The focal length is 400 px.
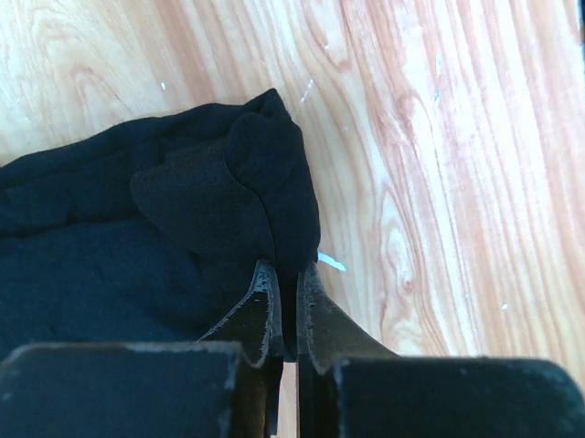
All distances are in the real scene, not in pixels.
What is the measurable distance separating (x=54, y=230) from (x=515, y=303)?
0.640 feet

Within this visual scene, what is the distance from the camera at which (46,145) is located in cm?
16.1

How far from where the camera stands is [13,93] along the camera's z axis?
6.05 inches

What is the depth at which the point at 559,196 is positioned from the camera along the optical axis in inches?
5.68

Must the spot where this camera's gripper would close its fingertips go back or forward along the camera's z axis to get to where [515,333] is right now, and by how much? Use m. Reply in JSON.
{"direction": "forward", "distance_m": 0.020}

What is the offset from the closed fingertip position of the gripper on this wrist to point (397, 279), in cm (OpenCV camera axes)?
(4.4, 0.7, 1.6)

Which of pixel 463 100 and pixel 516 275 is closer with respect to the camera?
pixel 463 100

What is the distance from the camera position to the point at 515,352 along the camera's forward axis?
0.567 feet

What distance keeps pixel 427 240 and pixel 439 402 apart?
13.2cm

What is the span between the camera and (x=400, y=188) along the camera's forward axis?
0.150 meters

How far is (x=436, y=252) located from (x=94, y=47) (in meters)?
0.151

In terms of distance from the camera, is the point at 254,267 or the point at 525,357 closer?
the point at 254,267

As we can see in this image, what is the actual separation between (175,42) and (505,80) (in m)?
0.114

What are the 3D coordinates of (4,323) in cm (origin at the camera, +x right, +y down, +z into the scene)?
(-13.4, 4.9, 18.2)

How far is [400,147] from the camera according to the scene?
0.474ft

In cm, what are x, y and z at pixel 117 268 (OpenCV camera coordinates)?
(-7.3, 2.1, 16.5)

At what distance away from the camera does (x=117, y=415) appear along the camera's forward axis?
1.21 inches

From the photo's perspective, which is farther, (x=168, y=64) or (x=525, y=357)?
(x=525, y=357)

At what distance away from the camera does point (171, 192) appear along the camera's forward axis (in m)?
0.135

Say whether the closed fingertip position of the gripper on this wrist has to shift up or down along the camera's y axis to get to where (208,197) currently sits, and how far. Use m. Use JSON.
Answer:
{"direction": "up", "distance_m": 0.026}

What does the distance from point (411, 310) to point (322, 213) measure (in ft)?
0.195

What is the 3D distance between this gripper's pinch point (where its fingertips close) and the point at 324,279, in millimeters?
26

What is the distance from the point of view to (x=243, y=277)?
151mm

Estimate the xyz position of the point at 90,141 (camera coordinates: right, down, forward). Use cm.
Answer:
(-7.8, -3.0, 15.3)
